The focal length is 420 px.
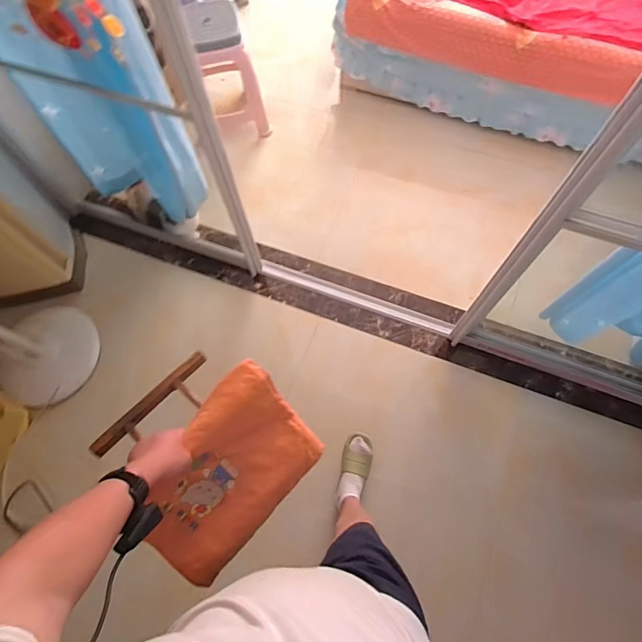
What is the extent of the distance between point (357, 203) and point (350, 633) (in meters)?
1.743

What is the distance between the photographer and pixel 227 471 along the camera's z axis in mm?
799

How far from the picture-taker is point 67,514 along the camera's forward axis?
448 mm

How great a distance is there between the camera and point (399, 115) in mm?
2054

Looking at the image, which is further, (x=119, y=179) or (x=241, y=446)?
(x=119, y=179)

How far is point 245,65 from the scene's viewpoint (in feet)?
5.939

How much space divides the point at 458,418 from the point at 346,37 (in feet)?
5.476

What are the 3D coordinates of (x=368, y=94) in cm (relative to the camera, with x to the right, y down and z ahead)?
(23.2, -110.6, 207.3)

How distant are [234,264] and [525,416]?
124.0 cm

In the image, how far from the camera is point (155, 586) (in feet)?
2.372

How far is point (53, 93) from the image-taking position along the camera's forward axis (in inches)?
51.65

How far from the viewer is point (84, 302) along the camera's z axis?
1.697m

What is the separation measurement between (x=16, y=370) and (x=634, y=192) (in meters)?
2.670

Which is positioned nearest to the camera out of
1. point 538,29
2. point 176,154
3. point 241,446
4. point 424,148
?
point 241,446

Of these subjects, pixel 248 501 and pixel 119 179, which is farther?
pixel 119 179

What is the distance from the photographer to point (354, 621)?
37.6cm

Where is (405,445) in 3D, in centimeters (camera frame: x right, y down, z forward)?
(29.9, 43.8, 149.4)

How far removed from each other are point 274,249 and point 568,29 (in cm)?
140.2

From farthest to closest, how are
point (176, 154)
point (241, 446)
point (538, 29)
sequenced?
point (538, 29) > point (176, 154) > point (241, 446)

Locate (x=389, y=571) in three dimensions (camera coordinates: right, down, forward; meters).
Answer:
(0.116, 0.429, 0.725)

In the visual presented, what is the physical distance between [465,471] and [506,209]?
1.112m

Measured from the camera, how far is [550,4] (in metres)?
1.658

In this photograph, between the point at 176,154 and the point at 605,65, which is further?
the point at 605,65
